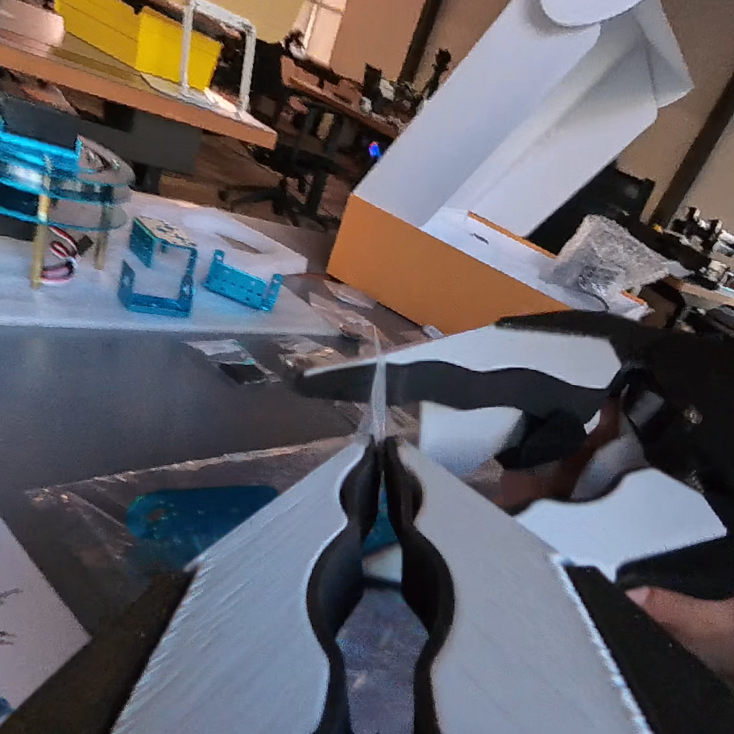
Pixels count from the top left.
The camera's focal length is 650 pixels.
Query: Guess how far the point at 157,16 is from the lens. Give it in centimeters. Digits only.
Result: 150.2
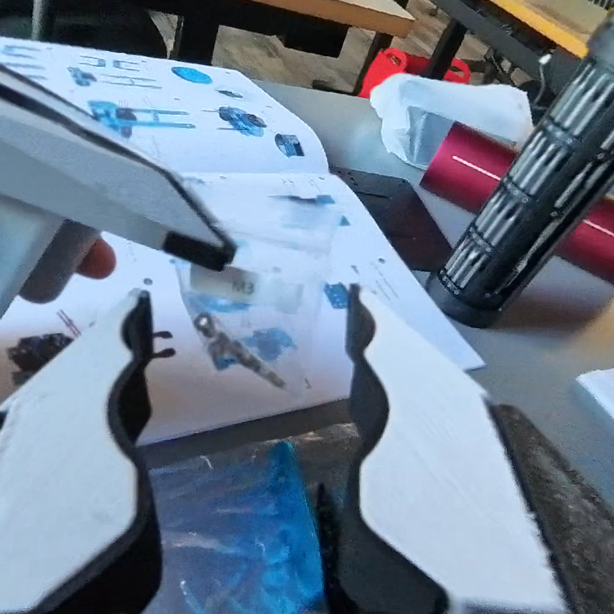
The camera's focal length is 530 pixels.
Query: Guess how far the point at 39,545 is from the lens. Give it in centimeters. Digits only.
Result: 6.3
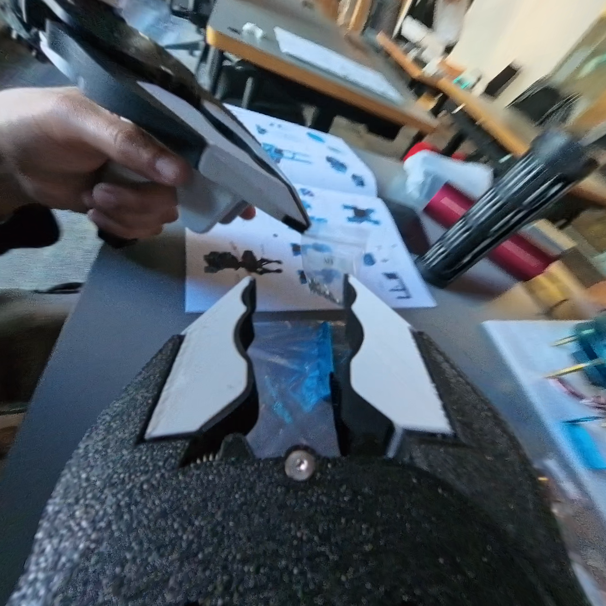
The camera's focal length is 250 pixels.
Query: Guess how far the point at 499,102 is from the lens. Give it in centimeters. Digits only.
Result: 425.1
